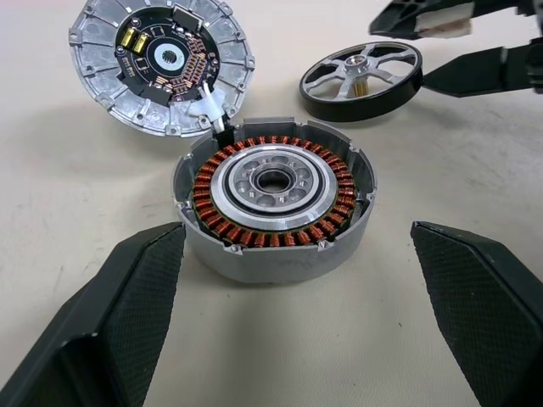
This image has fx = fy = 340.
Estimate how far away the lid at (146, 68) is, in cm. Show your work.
Real size: about 8.7 cm
Endpoints: (75, 68), (254, 68)
Apparent size = 254 - 75 = 179 px
Depth = focal length * real size / apparent size = 340 * 8.7 / 179 = 16.5 cm
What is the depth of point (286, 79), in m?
0.25
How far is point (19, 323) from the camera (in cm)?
13.0
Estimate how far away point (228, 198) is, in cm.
14.5
